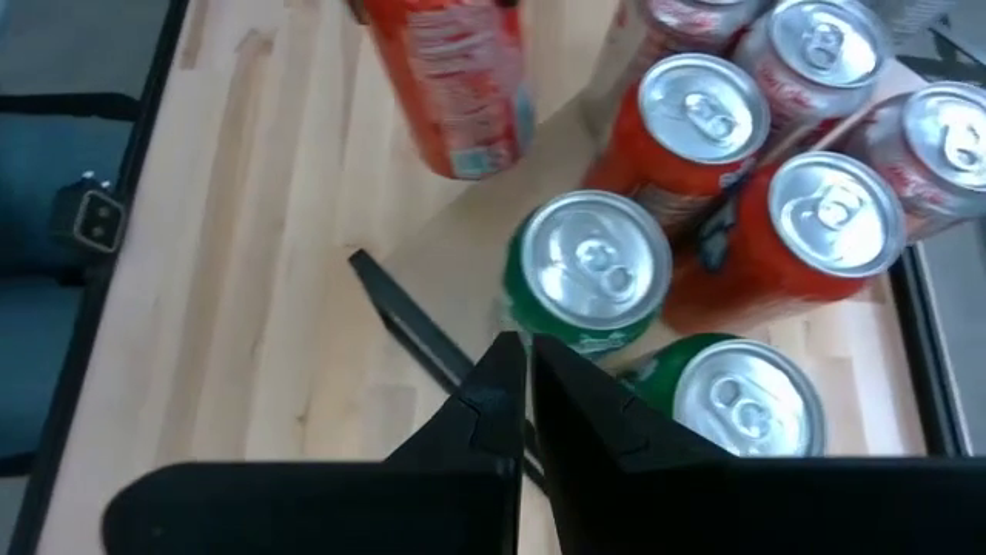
Nudge the silver can seen at (918,137) a little rightward in the picture: are the red can seen at (450,45) and the silver can seen at (918,137) then closer together or further apart? Answer in JSON.

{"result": "further apart"}

To shift the view from the silver can seen at (918,137) toward the silver lid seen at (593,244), should the camera pan left or right? Answer in JSON.

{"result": "left"}

Trimming the picture strip by strip from its bottom, does the red can seen at (450,45) survive longer than the silver can seen at (918,137)? Answer in JSON.

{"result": "yes"}

An arrow in the image starts at the orange can seen at (694,121) and ends at the red can seen at (450,45). Ignoring vertical movement, which way does it point, left or right? Answer in JSON.

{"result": "left"}

If the camera panned right, would the orange can seen at (694,121)'s distance from the centre of the view grow? Answer in JSON.

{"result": "no"}

